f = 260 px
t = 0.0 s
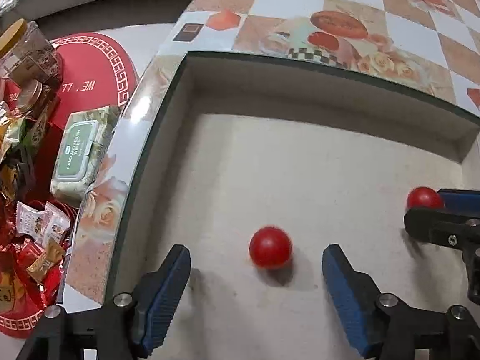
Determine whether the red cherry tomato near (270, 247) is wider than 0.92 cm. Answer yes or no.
Yes
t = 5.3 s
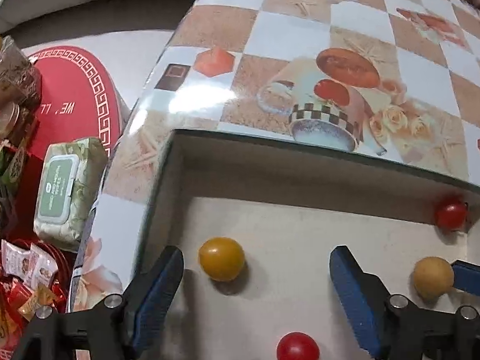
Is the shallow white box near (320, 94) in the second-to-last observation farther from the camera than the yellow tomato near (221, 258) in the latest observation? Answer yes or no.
Yes
